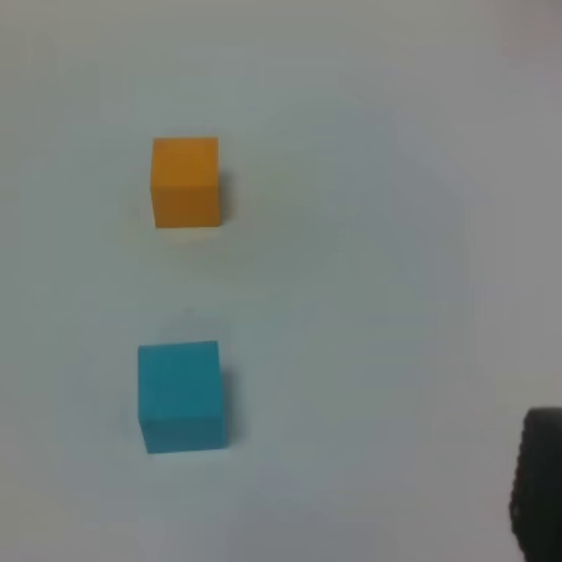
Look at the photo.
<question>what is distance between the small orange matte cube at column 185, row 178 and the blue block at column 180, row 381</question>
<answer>12.5 centimetres</answer>
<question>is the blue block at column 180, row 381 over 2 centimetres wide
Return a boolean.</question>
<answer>True</answer>
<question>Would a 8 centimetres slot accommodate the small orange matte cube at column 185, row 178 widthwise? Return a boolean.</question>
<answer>True</answer>
